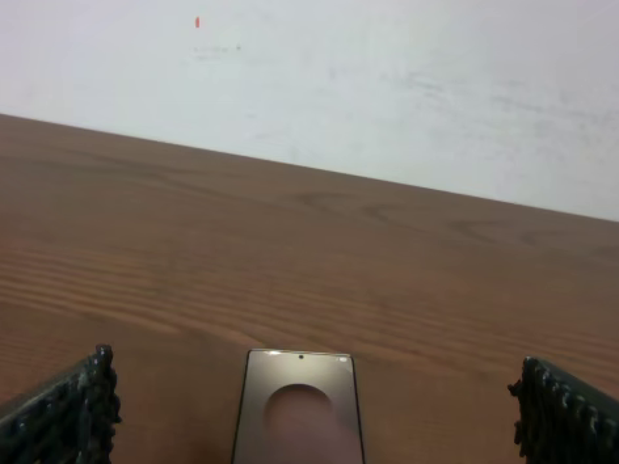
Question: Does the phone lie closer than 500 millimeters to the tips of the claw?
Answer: yes

